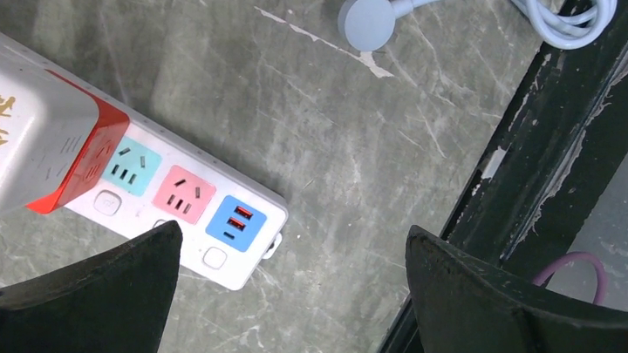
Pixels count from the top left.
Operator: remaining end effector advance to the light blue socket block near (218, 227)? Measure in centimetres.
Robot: 6.9
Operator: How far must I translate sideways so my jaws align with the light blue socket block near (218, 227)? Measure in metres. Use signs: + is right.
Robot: -0.060
